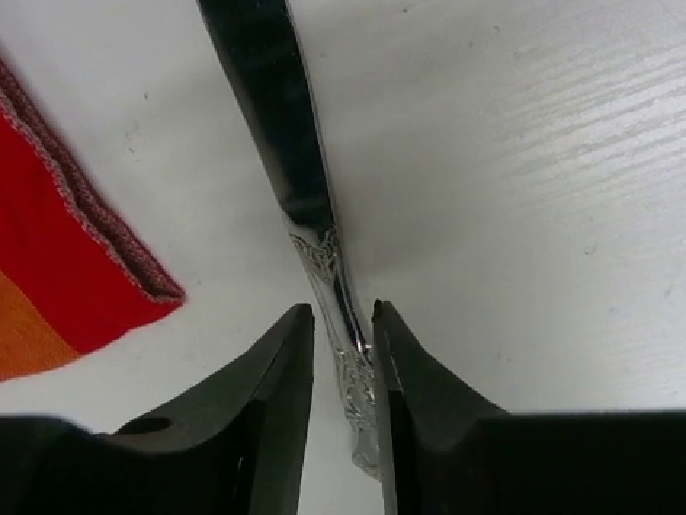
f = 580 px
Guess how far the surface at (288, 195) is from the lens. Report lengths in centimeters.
15.1cm.
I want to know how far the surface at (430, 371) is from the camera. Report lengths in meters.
0.096m.
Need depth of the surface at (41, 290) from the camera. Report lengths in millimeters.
175mm.
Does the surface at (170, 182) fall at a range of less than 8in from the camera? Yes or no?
Yes.
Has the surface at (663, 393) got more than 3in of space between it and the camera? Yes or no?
Yes.
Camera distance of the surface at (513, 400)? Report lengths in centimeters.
18.3cm.
